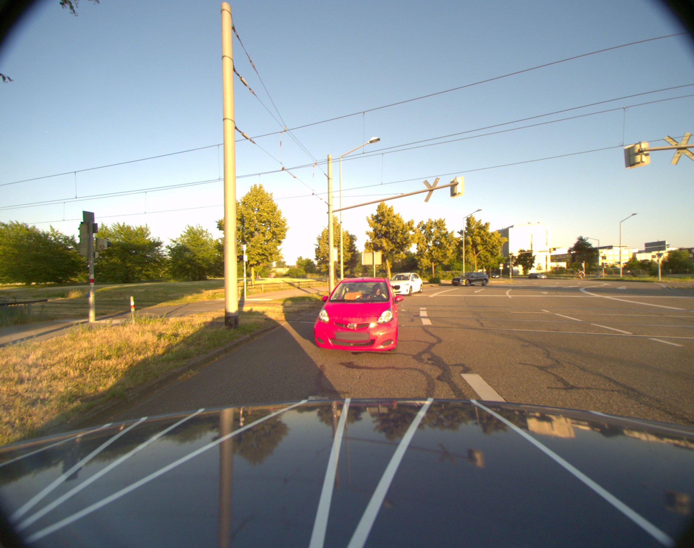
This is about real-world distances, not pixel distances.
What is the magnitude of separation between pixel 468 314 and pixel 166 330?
33.6 ft

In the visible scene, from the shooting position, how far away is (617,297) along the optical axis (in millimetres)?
13108

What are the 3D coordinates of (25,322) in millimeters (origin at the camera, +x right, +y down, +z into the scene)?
(-11081, 1558, 8359)

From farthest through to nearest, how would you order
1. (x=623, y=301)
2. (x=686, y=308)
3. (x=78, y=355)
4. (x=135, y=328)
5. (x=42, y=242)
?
(x=42, y=242), (x=623, y=301), (x=686, y=308), (x=135, y=328), (x=78, y=355)

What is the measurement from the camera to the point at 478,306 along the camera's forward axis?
11.5 meters

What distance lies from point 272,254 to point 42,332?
1647 centimetres

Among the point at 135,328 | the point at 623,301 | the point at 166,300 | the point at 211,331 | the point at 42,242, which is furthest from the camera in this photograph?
the point at 42,242

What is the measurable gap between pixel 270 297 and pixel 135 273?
34.0 m

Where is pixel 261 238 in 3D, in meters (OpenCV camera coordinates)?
(-7.34, -3.27, 20.61)

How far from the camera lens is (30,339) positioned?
6725 millimetres

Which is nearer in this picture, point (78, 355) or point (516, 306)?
point (78, 355)

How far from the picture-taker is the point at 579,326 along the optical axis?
6.98 m

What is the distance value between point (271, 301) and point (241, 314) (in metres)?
5.00

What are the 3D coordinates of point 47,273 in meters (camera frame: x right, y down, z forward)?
(-39.92, -0.46, 32.35)

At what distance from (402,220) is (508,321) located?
18988 millimetres

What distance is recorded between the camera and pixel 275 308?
1266 cm

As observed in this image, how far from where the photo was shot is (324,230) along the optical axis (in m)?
31.3

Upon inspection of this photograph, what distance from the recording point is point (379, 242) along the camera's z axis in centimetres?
2602

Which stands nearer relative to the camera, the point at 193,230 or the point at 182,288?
the point at 182,288

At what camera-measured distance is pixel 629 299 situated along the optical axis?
12.3 m

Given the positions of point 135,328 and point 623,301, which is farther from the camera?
point 623,301

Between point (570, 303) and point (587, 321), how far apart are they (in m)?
5.03

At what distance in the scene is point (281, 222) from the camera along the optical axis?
23512 mm
